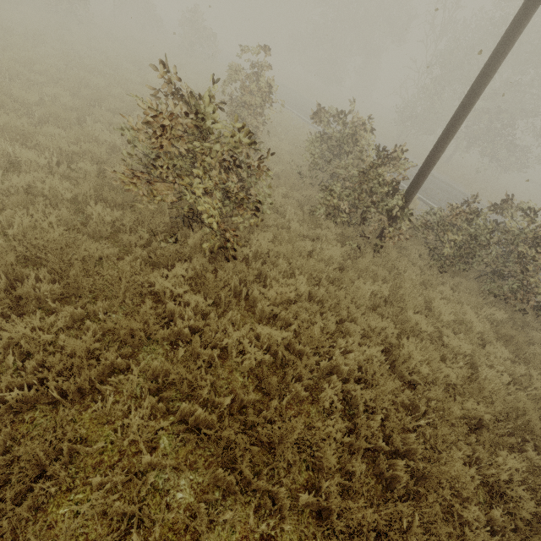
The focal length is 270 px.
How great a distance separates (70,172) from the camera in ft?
19.1

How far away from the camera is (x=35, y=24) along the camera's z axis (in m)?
13.2

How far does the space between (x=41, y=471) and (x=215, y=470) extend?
1.71 m

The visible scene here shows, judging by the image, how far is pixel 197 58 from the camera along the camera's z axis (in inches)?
832

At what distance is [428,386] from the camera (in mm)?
4602

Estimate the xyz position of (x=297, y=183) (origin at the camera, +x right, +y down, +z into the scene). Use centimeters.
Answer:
(90, -285, 889)

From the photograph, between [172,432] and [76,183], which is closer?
[172,432]

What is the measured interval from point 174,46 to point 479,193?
26.2 meters

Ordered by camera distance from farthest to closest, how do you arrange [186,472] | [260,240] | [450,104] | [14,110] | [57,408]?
[450,104] → [14,110] → [260,240] → [57,408] → [186,472]

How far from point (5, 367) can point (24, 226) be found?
2079 mm

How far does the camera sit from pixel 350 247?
713cm

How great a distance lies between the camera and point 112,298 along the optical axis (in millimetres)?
4129

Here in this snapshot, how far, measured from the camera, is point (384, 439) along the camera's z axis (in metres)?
4.04

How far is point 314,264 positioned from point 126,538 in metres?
4.75

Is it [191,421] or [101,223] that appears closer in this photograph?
[191,421]

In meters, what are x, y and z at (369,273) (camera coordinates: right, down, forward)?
(2.39, 0.07, 6.52)

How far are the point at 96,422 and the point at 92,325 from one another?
1193 mm

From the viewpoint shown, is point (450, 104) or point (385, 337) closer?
point (385, 337)

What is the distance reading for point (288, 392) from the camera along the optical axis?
401cm

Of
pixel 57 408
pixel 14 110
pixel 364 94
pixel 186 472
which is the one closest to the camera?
pixel 186 472

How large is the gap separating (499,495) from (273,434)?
3372 millimetres

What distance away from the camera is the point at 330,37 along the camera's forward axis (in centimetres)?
2991
